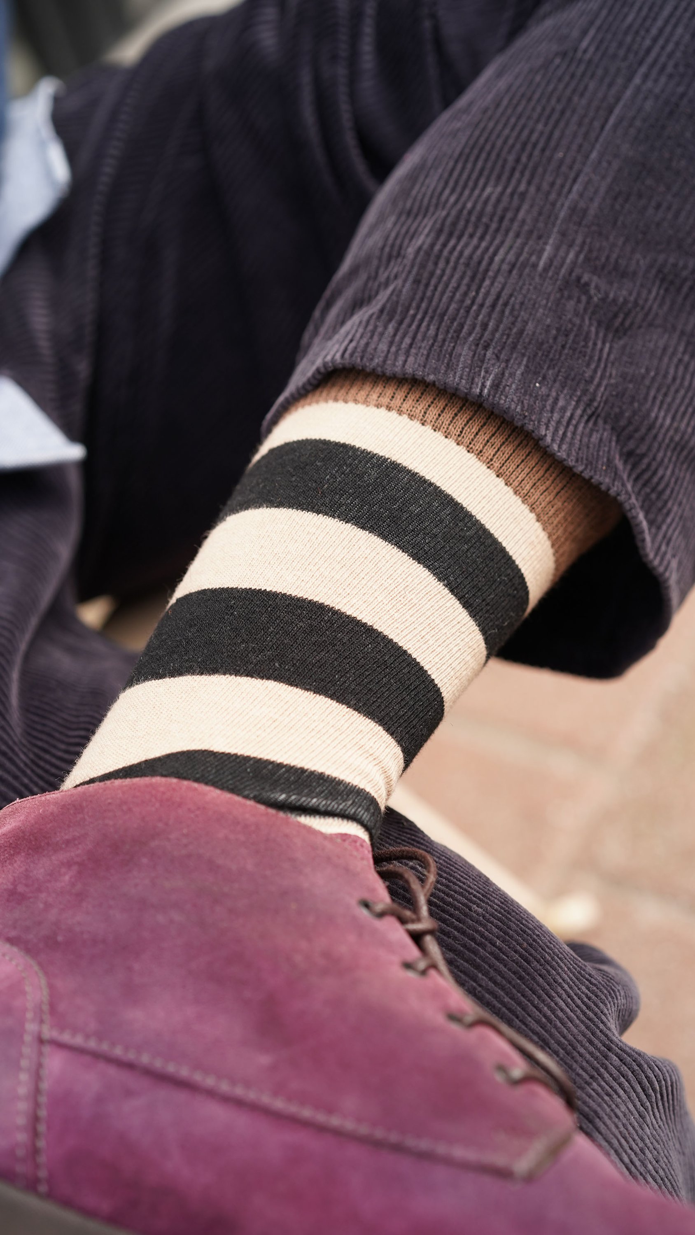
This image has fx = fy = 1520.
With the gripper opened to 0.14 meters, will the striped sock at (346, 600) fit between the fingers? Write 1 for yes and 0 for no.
1

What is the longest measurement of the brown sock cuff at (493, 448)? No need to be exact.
End to end, the brown sock cuff at (493, 448) spans about 0.09 meters.

